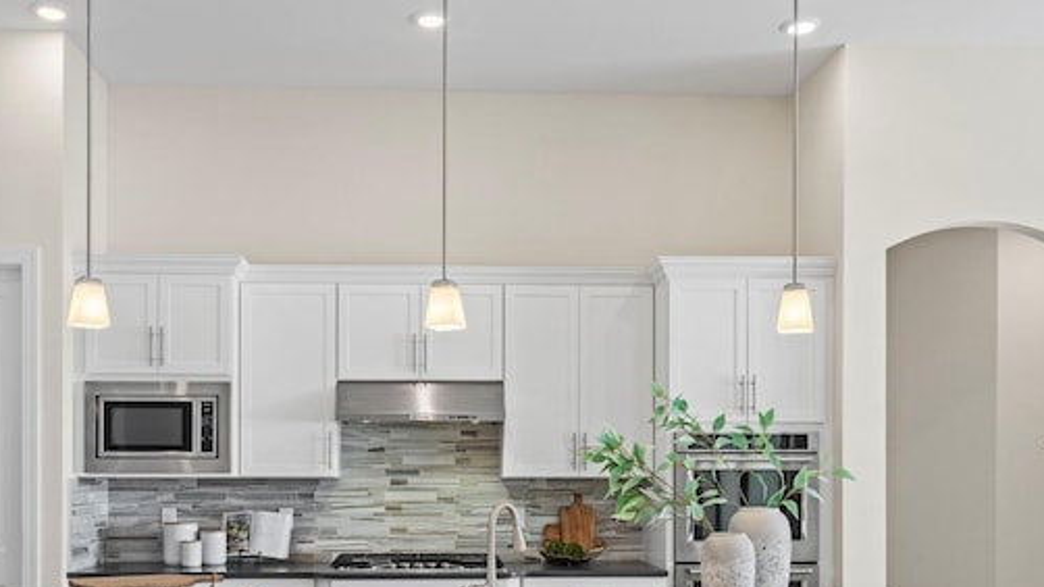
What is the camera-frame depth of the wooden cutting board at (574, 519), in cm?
577.0
